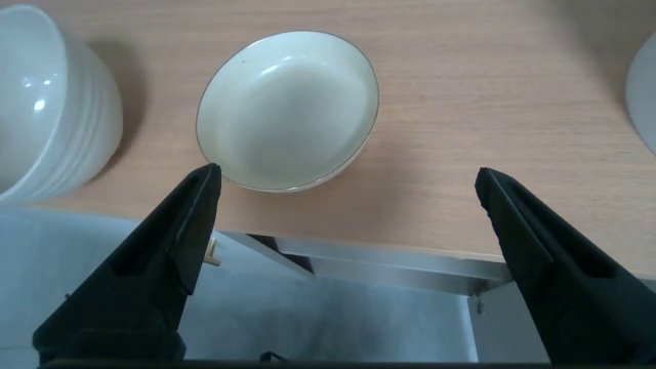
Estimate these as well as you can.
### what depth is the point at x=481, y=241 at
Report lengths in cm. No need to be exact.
22 cm

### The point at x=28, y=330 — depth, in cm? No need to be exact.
60 cm

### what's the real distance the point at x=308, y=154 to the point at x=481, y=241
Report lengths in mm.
141 mm

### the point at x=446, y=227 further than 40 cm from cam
no

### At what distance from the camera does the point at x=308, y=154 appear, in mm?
270 mm

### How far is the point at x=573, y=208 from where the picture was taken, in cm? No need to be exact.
22 cm

